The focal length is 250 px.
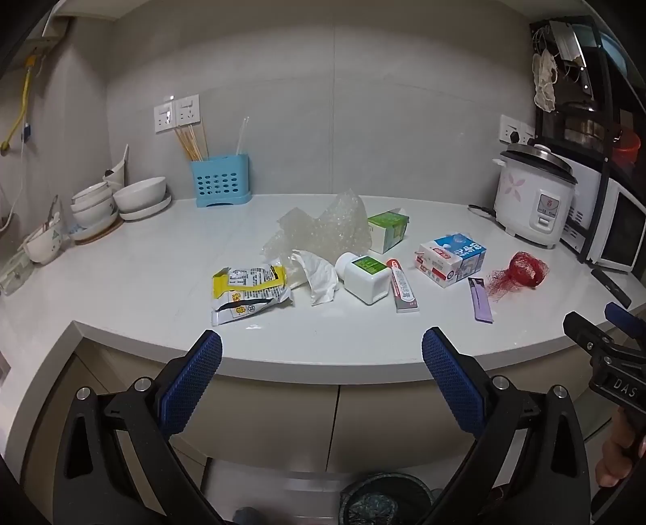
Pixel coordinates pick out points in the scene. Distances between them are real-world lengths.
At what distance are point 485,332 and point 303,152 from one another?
59.4 cm

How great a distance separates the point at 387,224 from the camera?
38.5 cm

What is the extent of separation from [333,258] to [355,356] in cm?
16.2

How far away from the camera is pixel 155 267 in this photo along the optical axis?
1.195ft

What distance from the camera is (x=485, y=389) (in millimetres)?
58

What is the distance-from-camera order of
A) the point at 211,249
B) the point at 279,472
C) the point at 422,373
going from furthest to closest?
the point at 279,472
the point at 211,249
the point at 422,373

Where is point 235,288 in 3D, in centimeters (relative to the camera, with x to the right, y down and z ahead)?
(-10.2, 2.7, 28.4)

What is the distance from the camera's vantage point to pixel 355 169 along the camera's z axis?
643 mm

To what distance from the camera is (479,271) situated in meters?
0.359

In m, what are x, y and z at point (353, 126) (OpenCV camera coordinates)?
(0.086, -0.367, 0.578)

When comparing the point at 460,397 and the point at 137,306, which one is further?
the point at 137,306

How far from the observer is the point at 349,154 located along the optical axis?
0.621 meters

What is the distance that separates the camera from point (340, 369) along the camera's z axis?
0.226 m

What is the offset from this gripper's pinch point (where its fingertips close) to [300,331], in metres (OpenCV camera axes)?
(-0.021, 0.035, 0.129)

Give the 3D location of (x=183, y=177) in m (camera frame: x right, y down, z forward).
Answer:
(-0.426, -0.274, 0.656)

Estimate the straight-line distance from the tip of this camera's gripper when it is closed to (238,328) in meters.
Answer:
0.163

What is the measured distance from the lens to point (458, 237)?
14.59 inches

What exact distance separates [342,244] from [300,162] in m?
0.387

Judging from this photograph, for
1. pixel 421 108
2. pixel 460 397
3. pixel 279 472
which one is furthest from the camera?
pixel 279 472

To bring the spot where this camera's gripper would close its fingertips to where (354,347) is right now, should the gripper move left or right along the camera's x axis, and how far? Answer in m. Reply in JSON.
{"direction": "right", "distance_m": 0.034}

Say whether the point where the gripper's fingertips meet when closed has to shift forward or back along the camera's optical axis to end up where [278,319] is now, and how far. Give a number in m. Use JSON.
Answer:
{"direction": "forward", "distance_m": 0.144}

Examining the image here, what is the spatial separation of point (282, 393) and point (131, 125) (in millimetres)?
894

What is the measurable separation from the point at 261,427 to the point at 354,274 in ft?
1.056

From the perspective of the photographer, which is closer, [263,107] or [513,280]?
[513,280]

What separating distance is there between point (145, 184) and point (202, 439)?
77.4 cm

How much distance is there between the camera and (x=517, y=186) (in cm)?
43.8

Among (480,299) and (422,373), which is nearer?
(422,373)
